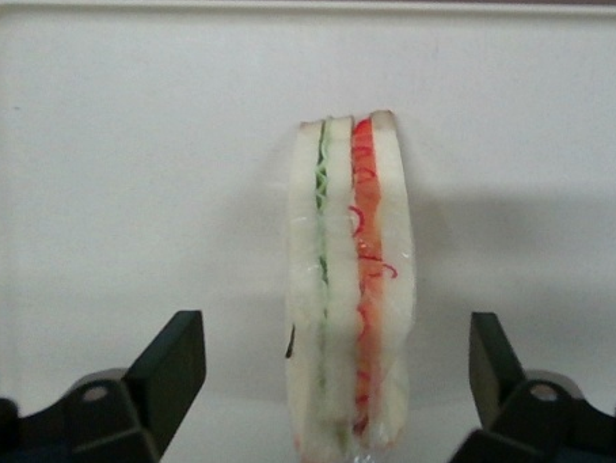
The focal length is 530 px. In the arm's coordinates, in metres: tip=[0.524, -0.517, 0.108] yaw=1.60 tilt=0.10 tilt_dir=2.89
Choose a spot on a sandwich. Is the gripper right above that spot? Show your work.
Sandwich: at (349, 273)
Spot straight below the gripper: (344, 293)
Error right in the picture ≈ 0.002 m
Error up in the picture ≈ 0.006 m
Picture right, in the arm's axes = (cos(yaw), sin(yaw)) = (cos(1.60), sin(1.60)) = (-0.029, 1.000)
Picture up, in the arm's axes = (-sin(yaw), cos(yaw)) = (-1.000, -0.029)
Move = error right · picture right + error up · picture up = 0.002 · (-0.029, 1.000) + 0.006 · (-1.000, -0.029) = (-0.006, 0.002) m
Goal = tip + move = (0.524, -0.517) + (-0.006, 0.002) = (0.518, -0.515) m
Distance to move = √((-0.006)² + 0.002²) = 0.006 m
Lined up (within 0.02 m)? 0.006 < 0.02, so yes
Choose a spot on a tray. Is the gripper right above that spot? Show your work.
Tray: at (106, 137)
Spot straight below the gripper: (344, 293)
Error right in the picture ≈ -0.117 m
Error up in the picture ≈ 0.057 m
Picture right, in the arm's axes = (cos(yaw), sin(yaw)) = (cos(1.60), sin(1.60)) = (-0.029, 1.000)
Picture up, in the arm's axes = (-sin(yaw), cos(yaw)) = (-1.000, -0.029)
Move = error right · picture right + error up · picture up = -0.117 · (-0.029, 1.000) + 0.057 · (-1.000, -0.029) = (-0.054, -0.119) m
Goal = tip + move = (0.524, -0.517) + (-0.054, -0.119) = (0.470, -0.636) m
Distance to move = √((-0.054)² + (-0.119)²) = 0.131 m
Lined up (within 0.02 m)? 0.131 ≥ 0.02, so no
